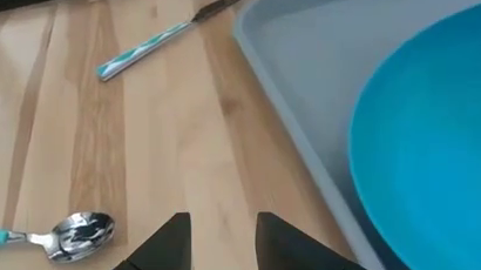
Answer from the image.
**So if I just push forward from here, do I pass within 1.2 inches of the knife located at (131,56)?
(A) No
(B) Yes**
A

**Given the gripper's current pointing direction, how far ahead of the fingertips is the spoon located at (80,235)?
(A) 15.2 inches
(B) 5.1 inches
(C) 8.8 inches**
B

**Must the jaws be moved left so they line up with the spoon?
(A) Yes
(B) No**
A

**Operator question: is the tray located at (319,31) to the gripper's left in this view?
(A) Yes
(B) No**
B

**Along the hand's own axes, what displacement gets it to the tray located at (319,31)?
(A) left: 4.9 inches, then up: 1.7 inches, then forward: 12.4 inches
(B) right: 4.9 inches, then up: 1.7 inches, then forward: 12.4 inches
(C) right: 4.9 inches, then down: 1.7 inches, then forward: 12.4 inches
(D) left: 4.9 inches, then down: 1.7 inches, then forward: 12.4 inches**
B

